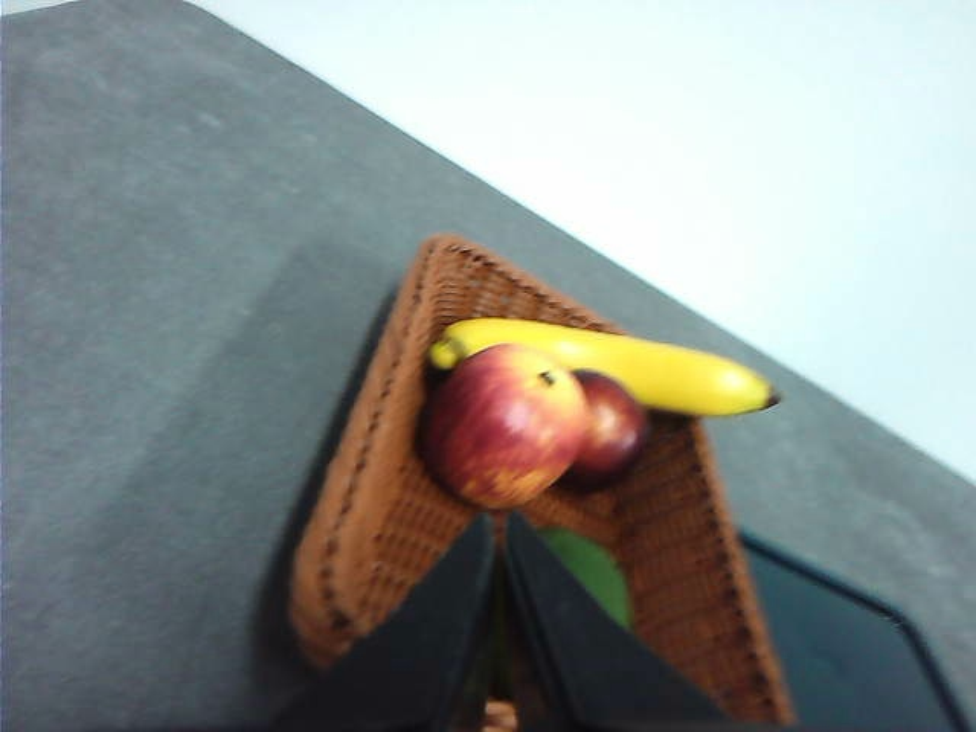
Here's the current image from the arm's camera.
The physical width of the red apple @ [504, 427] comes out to 6.8 cm.
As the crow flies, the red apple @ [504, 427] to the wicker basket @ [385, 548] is 6.9 cm.
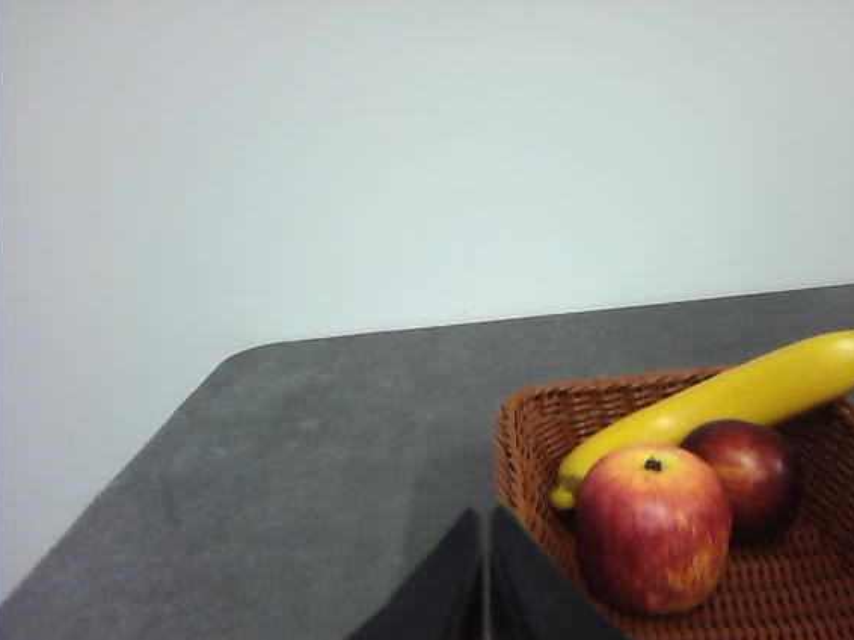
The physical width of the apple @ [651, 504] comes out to 6.7 cm.
